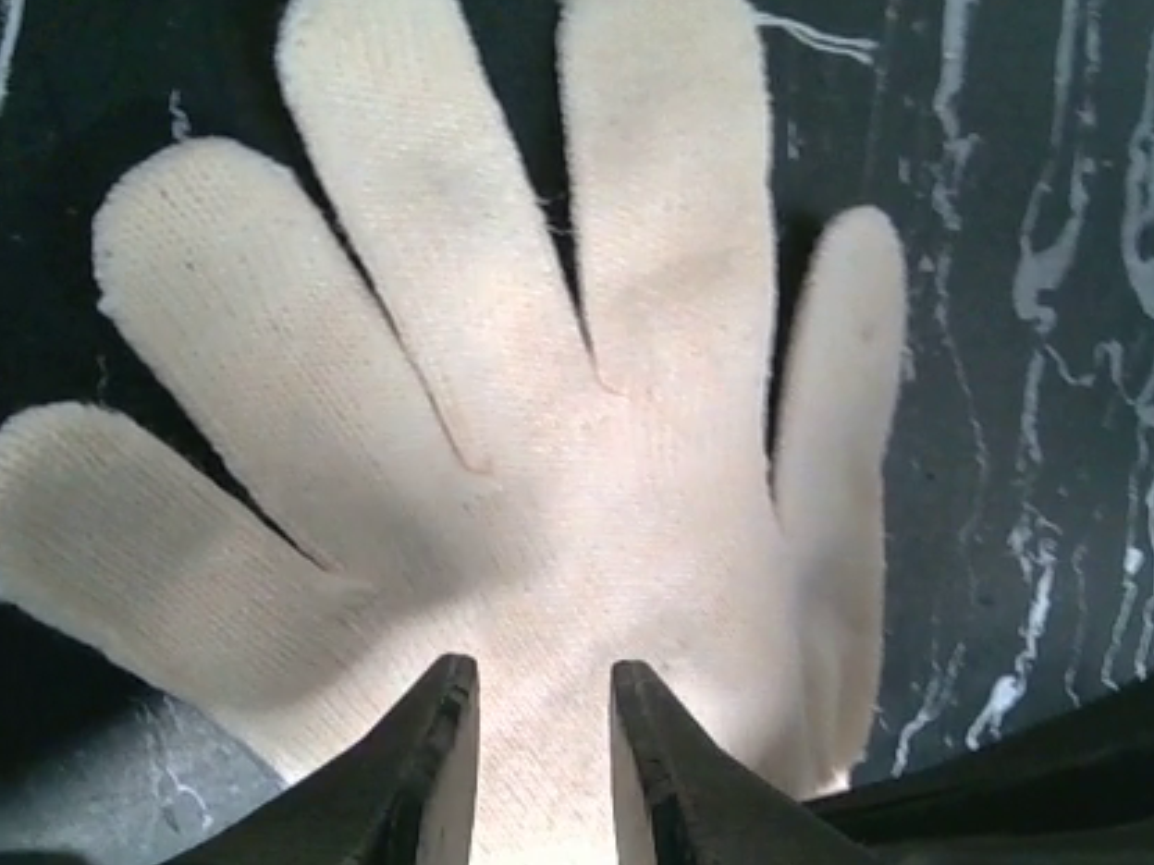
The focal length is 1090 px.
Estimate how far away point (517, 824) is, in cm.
17.7
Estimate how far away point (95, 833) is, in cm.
15.2
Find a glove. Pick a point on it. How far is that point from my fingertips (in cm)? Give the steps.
Where the fingertips would meet: at (542, 684), depth ≈ 14.9 cm
Glove: at (503, 481), depth ≈ 16.7 cm
Ahead = object depth - fingertip depth = 16.7 - 14.9 = 1.8 cm
Right of the fingertips ≈ -0.6 cm
Down from the fingertips ≈ -2.9 cm
Total distance = √(ahead² + right² + down²) = √(1.8² + (-0.6)² + (-2.9)²) = 3.5 cm
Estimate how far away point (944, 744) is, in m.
0.259
